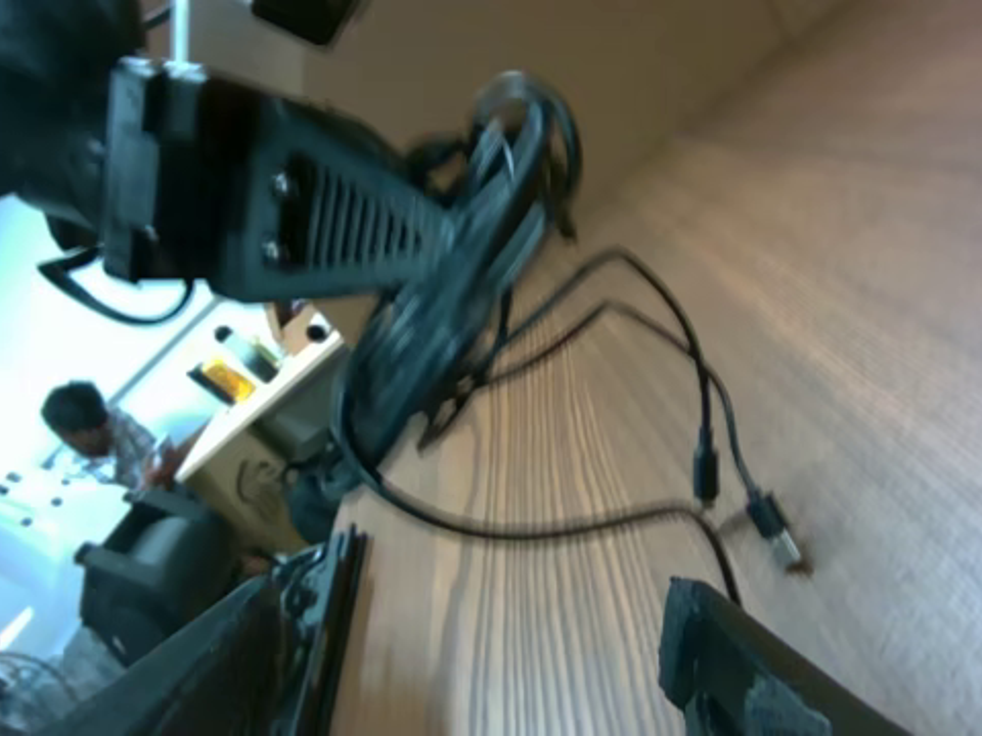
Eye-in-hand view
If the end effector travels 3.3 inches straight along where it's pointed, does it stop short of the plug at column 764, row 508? Yes
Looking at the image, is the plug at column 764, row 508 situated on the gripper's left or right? Right.
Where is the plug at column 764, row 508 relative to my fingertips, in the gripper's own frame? Right: 4.9 inches, down: 4.3 inches, forward: 6.8 inches.
